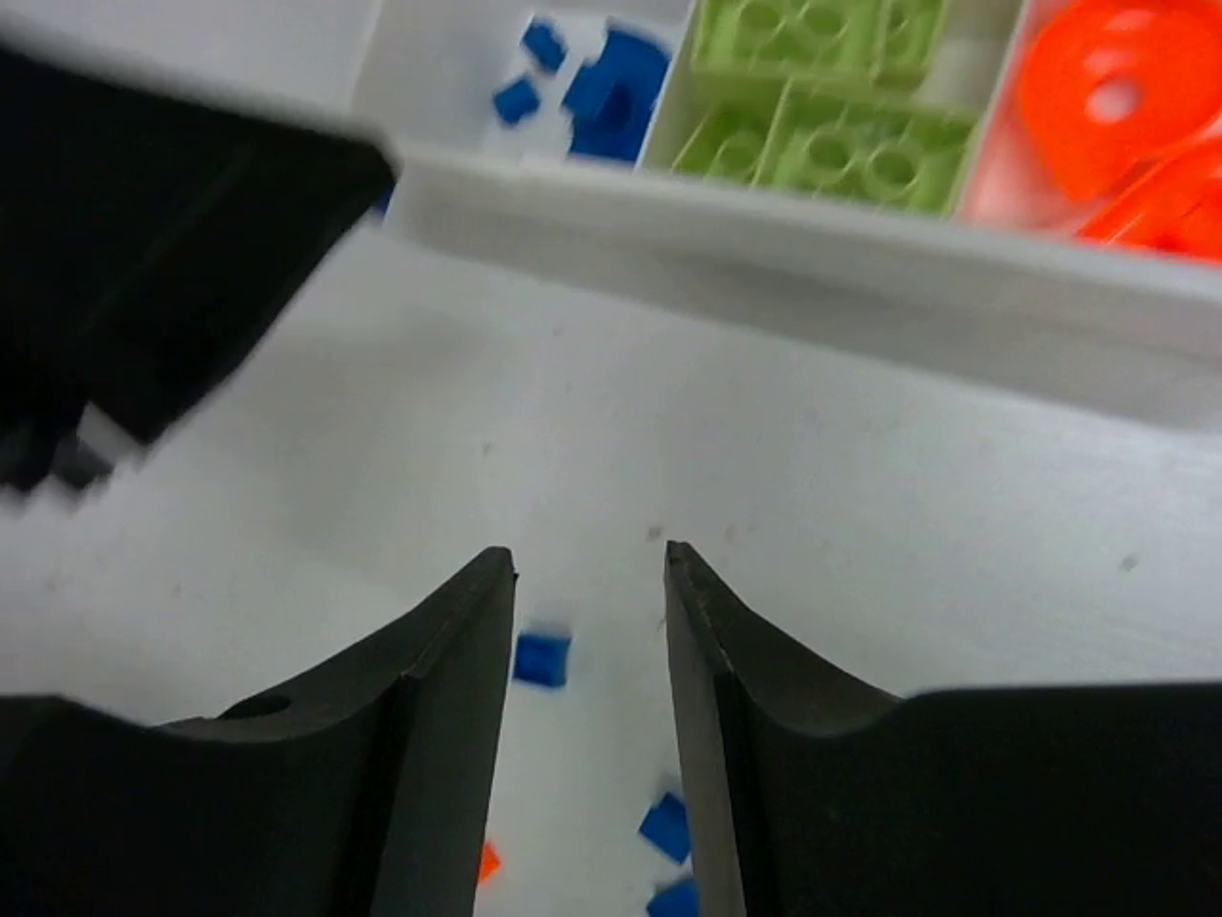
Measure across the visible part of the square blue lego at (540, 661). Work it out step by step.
Real size ≈ 1.6 cm
Opposite edges: (538, 684), (543, 634)
Size in pixels = √((543 - 538)² + (684 - 634)²) = 50 px
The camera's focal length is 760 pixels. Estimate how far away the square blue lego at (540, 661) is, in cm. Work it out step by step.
Distance from the camera = focal length · real size / size in pixels = 760 · 1.6 / 50 = 24.3 cm
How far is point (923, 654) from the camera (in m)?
0.208
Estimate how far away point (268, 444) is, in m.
0.312
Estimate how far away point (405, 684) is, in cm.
8.1
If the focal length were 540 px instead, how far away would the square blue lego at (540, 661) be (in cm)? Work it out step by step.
Distance from the camera = focal length · real size / size in pixels = 540 · 1.6 / 50 = 17.3 cm
